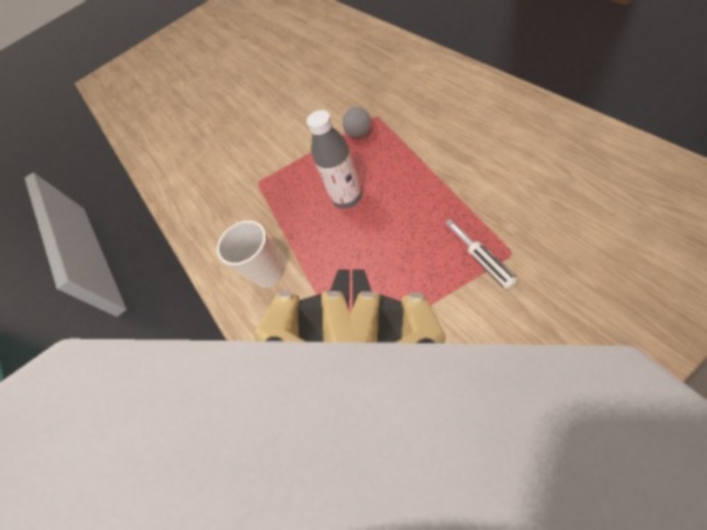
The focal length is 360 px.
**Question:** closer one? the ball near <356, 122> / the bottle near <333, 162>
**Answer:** bottle

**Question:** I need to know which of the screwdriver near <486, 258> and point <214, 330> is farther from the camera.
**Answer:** point <214, 330>

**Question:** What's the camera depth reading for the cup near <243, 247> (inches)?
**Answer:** 20.8

